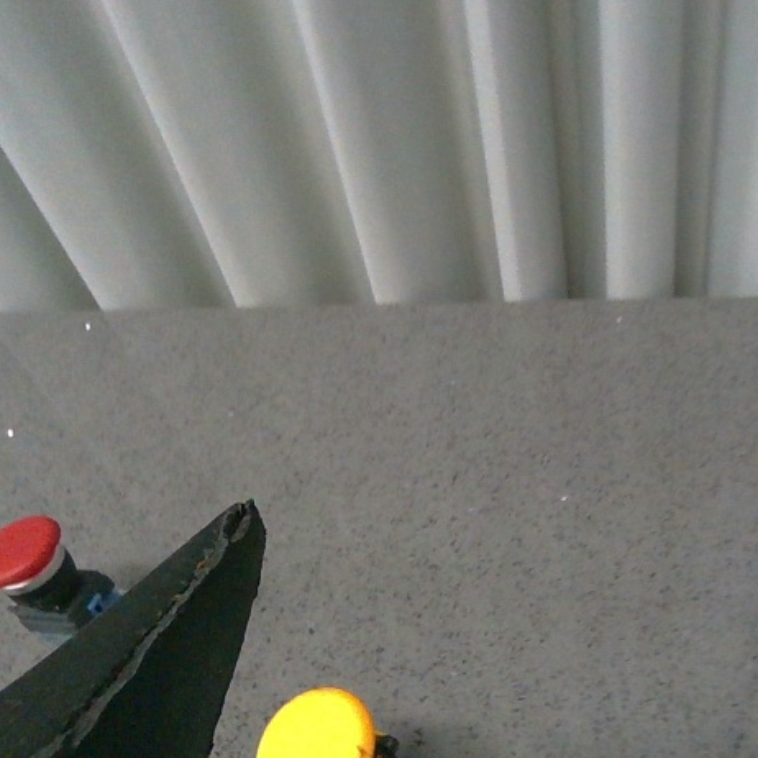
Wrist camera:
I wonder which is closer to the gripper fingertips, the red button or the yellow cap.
The yellow cap
